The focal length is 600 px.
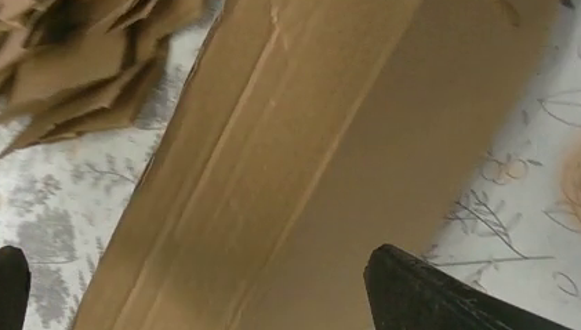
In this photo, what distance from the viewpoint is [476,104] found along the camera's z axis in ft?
0.728

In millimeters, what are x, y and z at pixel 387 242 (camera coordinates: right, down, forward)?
(35, 29, 228)

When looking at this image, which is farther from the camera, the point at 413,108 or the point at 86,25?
the point at 86,25

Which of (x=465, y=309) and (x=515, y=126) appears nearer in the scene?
(x=465, y=309)

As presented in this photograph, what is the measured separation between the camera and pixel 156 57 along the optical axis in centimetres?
41.4

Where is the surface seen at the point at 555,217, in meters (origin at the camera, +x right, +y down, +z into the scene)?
(0.104, 0.021, 0.255)

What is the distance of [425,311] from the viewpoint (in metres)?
0.116

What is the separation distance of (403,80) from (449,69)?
24 millimetres

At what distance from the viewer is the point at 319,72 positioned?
162mm

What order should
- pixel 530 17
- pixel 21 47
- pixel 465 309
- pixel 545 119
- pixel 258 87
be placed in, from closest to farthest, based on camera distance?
pixel 465 309, pixel 258 87, pixel 530 17, pixel 545 119, pixel 21 47

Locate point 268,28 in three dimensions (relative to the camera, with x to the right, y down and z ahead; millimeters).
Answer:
(-6, -35, 154)

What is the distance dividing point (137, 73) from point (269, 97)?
276 millimetres

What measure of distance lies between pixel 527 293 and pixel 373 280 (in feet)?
0.442

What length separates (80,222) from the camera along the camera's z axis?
0.473m

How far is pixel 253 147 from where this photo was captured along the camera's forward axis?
0.163m

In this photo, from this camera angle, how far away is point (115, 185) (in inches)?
17.53

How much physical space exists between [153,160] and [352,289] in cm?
10.4

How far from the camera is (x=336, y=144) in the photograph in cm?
17.1

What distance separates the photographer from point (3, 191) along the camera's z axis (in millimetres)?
569

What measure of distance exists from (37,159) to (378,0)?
0.451m

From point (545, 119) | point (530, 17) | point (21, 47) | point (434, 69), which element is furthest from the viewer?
point (21, 47)

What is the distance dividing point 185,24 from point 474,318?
1.036ft

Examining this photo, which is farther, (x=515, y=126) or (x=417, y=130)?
(x=515, y=126)
